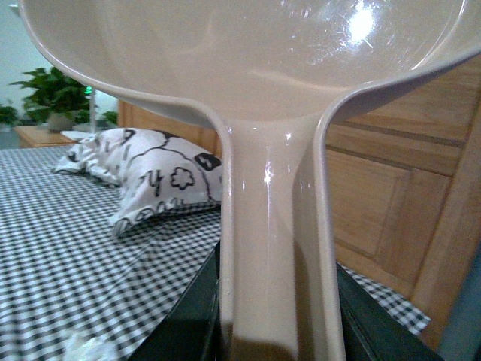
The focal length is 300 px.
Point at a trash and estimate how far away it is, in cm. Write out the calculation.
Pixel: (85, 347)
Edges: (65, 345), (116, 345)
Size in pixels = 116 - 65 = 51 px
True size ≈ 6.9 cm
Depth = focal length * true size / size in pixels = 300 * 6.9 / 51 = 40.6 cm
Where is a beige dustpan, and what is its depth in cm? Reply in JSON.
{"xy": [249, 60], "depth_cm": 16.6}
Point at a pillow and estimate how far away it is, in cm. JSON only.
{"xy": [150, 176], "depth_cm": 68.9}
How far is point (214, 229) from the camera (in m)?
0.801
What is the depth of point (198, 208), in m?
0.783
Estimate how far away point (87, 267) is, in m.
0.569
